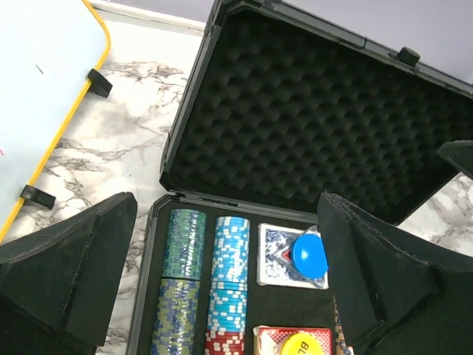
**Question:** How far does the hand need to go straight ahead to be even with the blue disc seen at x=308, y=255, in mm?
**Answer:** Around 71 millimetres to go.

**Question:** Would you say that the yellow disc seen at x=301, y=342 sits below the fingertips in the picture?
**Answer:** Yes.

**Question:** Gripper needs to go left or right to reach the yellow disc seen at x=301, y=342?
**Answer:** That's right.

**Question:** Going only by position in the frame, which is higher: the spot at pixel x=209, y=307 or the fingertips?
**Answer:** The fingertips are higher in the frame.

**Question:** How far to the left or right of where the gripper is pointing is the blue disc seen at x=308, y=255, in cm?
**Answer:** Roughly 8.4 centimetres right.

